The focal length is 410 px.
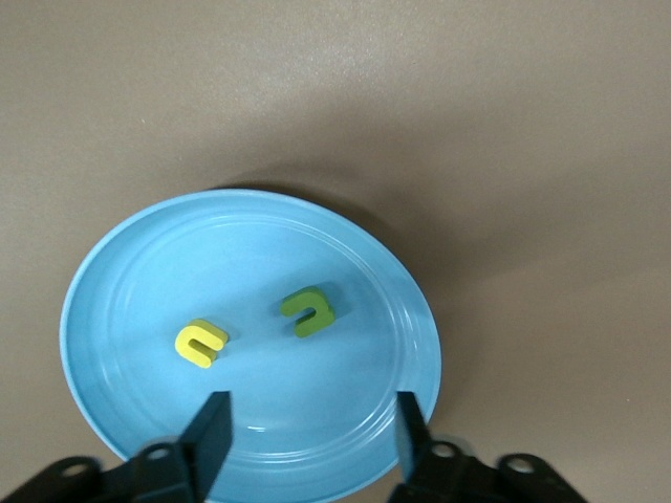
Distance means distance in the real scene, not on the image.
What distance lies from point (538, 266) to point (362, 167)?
0.107m

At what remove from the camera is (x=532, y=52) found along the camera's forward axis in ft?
0.585

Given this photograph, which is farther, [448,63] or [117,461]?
[117,461]

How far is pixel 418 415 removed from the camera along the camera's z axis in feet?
0.445

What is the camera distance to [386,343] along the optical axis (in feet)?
0.726

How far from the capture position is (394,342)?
21.9 cm

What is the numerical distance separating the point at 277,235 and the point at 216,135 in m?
0.055

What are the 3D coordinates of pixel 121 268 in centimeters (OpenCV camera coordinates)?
(-11.0, 0.6, 20.5)

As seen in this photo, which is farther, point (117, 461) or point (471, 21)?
point (117, 461)

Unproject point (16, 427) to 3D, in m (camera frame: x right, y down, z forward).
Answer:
(-0.204, 0.108, 0.256)

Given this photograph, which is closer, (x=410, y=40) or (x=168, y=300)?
(x=410, y=40)

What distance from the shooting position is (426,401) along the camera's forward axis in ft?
0.716

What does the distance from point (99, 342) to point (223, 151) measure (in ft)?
0.406

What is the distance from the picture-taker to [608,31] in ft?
0.574

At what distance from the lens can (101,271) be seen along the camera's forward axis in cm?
20.0

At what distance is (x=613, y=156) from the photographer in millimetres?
193

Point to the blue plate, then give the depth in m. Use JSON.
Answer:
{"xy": [126, 314], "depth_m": 0.218}

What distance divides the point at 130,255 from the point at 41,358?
0.101m
